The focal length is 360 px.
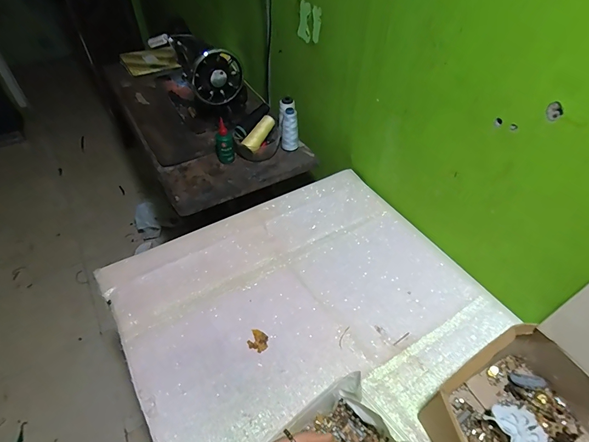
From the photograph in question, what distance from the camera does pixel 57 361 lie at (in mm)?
1263

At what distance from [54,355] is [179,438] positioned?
106.3 cm

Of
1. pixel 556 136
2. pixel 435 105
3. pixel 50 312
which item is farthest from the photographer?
pixel 50 312

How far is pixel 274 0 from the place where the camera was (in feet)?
2.76

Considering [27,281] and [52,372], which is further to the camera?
[27,281]

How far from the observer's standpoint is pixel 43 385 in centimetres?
120.6

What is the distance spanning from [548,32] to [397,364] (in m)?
0.50

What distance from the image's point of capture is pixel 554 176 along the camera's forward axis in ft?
1.59

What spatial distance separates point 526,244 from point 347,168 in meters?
0.44

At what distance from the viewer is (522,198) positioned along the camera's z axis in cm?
53.5

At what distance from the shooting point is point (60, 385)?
1204 mm

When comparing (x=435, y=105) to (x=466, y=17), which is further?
(x=435, y=105)

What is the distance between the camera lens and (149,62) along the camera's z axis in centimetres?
116.8

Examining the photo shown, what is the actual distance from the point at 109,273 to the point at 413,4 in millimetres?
709

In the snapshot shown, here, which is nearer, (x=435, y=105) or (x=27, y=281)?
(x=435, y=105)

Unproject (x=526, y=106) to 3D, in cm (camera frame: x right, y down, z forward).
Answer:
(31.3, -15.4, 47.9)

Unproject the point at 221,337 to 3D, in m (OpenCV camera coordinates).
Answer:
(-0.122, 0.196, 0.598)

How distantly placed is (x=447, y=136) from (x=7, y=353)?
1.59 meters

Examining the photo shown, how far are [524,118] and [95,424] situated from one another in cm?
138.7

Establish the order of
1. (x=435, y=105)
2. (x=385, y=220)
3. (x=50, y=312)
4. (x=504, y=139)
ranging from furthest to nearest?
(x=50, y=312) → (x=385, y=220) → (x=435, y=105) → (x=504, y=139)

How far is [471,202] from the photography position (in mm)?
621

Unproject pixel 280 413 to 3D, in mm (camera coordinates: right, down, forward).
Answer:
(-21, 284, 525)

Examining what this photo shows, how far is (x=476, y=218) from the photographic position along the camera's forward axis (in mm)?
625
